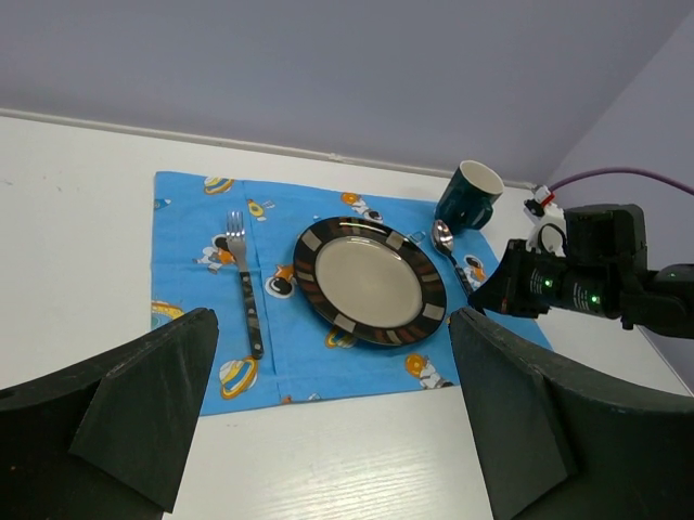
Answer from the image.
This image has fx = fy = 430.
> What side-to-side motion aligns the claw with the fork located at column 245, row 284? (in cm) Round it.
Left 12 cm.
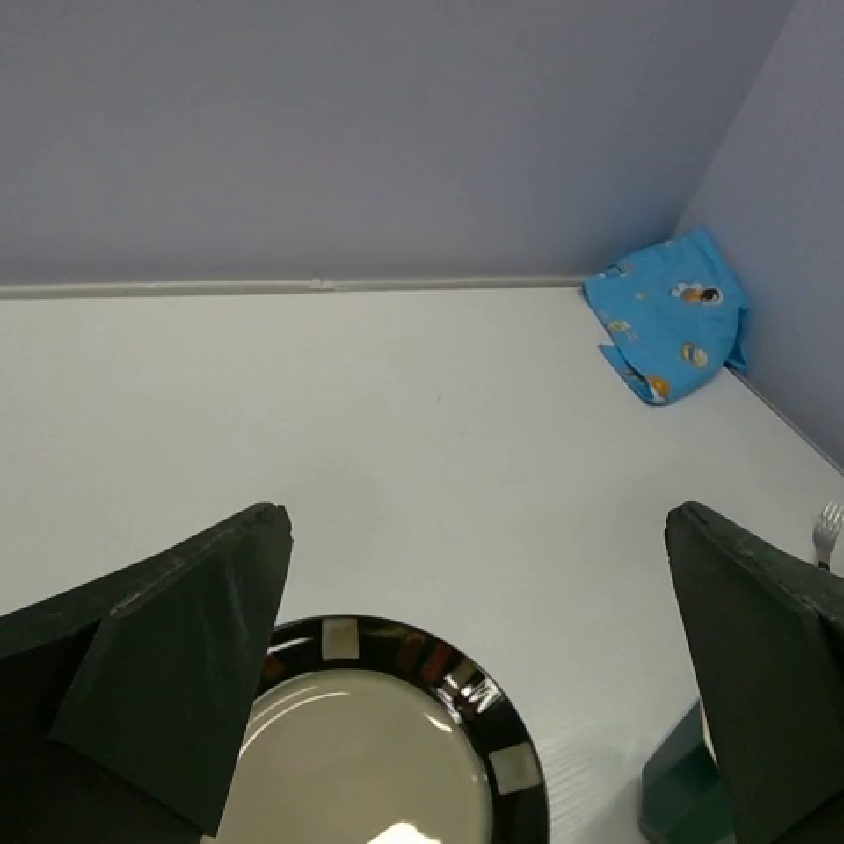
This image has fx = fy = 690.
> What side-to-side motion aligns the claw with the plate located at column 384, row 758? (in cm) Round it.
Left 6 cm.
